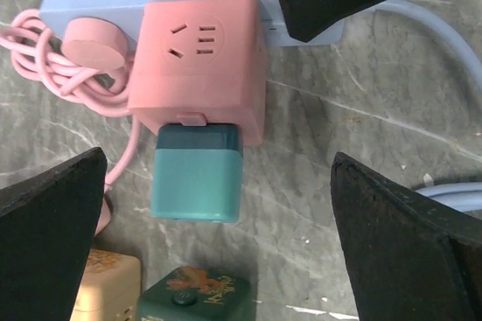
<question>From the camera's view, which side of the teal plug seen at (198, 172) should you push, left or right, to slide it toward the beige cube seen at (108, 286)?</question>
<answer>right</answer>
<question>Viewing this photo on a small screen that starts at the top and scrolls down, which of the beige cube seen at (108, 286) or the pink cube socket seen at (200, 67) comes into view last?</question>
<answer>the beige cube</answer>
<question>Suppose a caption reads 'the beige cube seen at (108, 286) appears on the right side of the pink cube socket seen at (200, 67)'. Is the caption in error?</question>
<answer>yes</answer>
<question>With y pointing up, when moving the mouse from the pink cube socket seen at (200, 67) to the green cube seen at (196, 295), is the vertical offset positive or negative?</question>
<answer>negative</answer>
